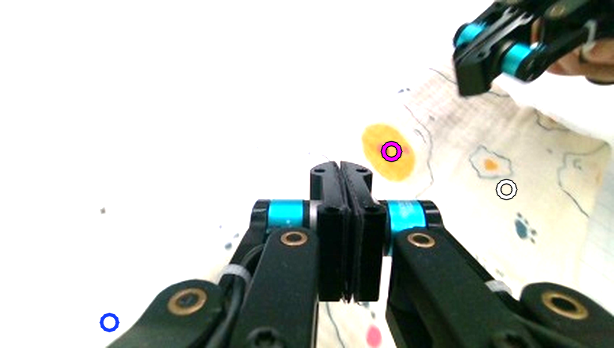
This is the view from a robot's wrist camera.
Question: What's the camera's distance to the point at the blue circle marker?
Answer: 116mm.

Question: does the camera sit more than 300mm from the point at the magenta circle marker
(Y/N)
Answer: N.

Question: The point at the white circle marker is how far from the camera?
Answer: 200mm.

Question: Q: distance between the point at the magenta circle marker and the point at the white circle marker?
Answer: 77mm.

